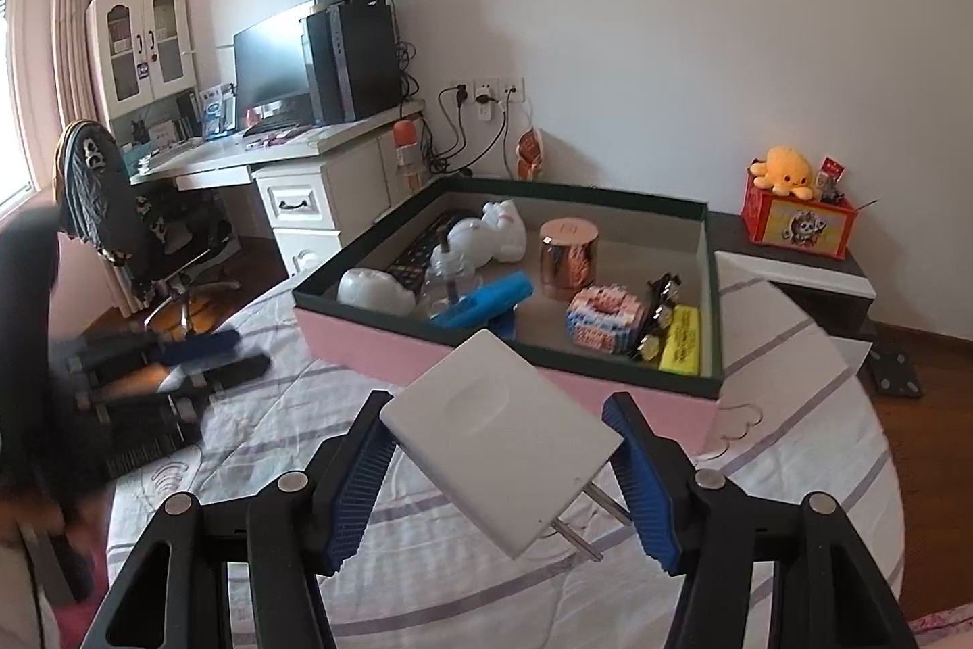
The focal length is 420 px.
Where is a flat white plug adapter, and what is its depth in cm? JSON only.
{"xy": [503, 441], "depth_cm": 9.4}
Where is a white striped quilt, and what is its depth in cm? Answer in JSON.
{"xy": [438, 577], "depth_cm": 16.3}
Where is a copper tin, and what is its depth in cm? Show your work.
Location: (570, 259)
Edge pixels: (540, 259), (596, 259)
Span in the image = 596 - 540 = 56 px
True span ≈ 4.3 cm
Depth = focal length * true span / span in the image = 420 * 4.3 / 56 = 32.2 cm
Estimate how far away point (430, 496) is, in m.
0.202
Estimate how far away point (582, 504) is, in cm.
19.0
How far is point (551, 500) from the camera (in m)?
0.085
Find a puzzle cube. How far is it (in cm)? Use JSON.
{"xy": [604, 316], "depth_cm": 27.7}
